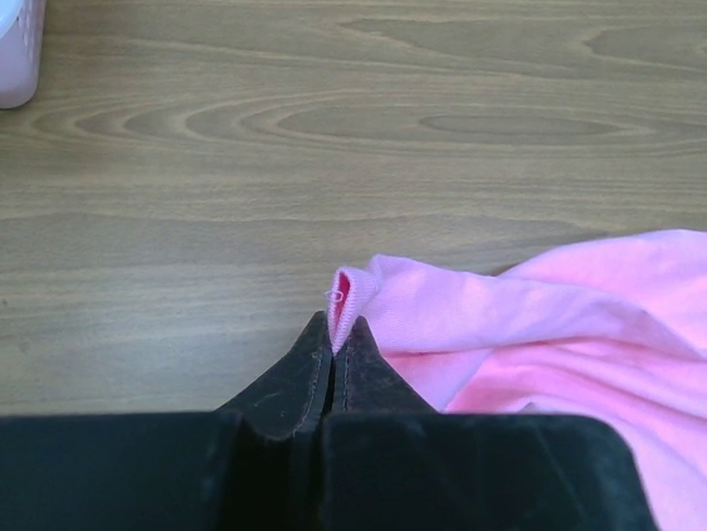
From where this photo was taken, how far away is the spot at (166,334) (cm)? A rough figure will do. 28 centimeters
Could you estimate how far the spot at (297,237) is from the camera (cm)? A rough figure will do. 30 centimeters
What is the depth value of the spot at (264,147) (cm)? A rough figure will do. 31 centimeters
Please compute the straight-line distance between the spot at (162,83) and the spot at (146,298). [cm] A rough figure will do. 14 centimeters
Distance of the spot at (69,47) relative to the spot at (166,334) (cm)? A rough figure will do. 19 centimeters
